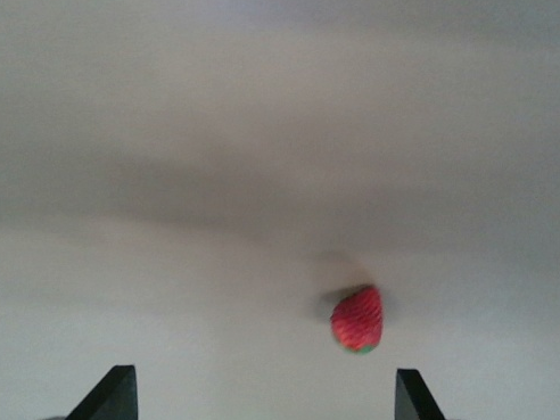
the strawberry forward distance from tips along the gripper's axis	0.085 metres
